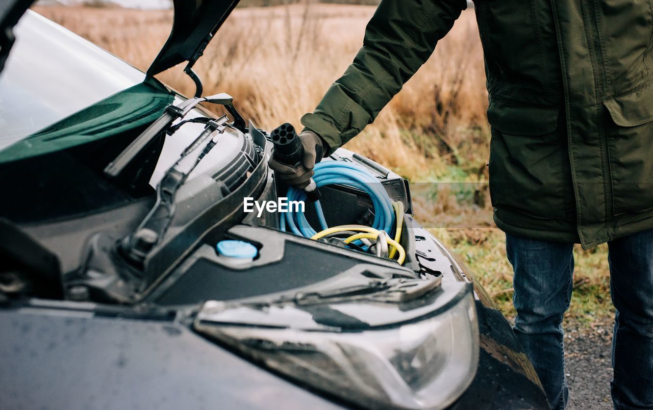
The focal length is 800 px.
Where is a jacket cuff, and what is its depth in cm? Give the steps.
Location: (323, 132)
Edge pixels: (307, 113), (338, 147)
Size in pixels = sqrt((338 - 307)**2 + (147 - 113)**2) = 46 px
Physical size ~ 11.5 cm
Depth = focal length * physical size / size in pixels = 800 * 11.5 / 46 = 200.0 cm
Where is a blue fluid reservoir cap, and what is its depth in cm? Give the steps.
Location: (237, 249)
Edge pixels: (216, 247), (258, 252)
Size in pixels = sqrt((258 - 216)**2 + (252 - 247)**2) = 42 px
Physical size ~ 8.7 cm
Depth = focal length * physical size / size in pixels = 800 * 8.7 / 42 = 165.7 cm
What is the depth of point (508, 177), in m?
1.991
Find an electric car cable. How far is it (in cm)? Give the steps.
Location: (363, 184)
Edge pixels: (288, 189), (401, 225)
Size in pixels = sqrt((401 - 288)**2 + (225 - 189)**2) = 119 px
Physical size ~ 31.3 cm
Depth = focal length * physical size / size in pixels = 800 * 31.3 / 119 = 210.4 cm
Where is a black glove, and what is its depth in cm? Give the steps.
Location: (305, 164)
Edge pixels: (283, 181), (320, 137)
Size in pixels = sqrt((320 - 283)**2 + (181 - 137)**2) = 57 px
Physical size ~ 13.8 cm
Depth = focal length * physical size / size in pixels = 800 * 13.8 / 57 = 193.7 cm
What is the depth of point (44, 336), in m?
1.393
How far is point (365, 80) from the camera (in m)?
2.028
